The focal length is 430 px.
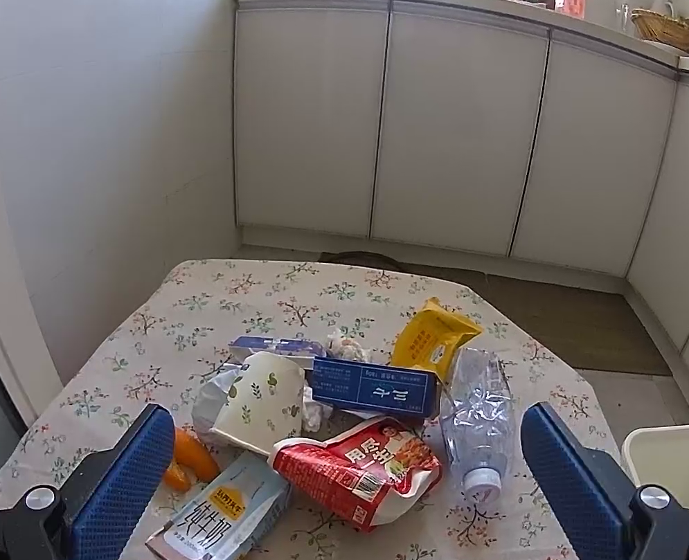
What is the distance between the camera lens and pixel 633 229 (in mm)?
1042

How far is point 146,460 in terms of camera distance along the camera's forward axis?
8.9cm

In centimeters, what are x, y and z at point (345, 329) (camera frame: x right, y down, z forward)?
(0.1, 6.0, 52.3)

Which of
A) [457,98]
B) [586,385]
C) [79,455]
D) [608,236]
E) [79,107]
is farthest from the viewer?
[608,236]

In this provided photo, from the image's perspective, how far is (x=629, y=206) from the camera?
3.318 feet

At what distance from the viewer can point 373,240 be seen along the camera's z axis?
4.009 feet

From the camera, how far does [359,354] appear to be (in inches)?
18.21

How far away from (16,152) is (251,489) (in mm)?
492

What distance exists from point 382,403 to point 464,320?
6.97 inches

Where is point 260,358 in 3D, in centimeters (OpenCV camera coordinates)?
(-7.0, 6.5, 34.6)

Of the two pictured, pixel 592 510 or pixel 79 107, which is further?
pixel 79 107

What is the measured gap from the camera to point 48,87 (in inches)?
17.23

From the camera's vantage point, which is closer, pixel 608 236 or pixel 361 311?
pixel 361 311

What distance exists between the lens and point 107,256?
66.1 centimetres

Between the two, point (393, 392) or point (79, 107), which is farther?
point (79, 107)

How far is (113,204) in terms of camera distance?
656 mm

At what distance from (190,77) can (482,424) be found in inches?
34.60

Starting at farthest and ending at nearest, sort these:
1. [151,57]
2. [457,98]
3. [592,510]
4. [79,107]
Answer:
[457,98] > [151,57] > [79,107] > [592,510]

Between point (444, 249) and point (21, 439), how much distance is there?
1.103m

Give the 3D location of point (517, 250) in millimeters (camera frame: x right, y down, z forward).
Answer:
(493, -85, 1150)

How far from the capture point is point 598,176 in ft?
3.264

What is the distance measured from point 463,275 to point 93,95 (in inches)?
40.83

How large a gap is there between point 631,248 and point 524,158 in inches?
17.75
